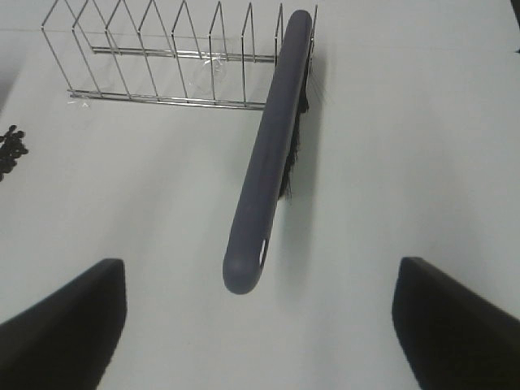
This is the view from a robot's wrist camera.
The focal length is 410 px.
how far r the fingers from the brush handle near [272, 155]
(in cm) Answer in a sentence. That's about 21.4 cm.
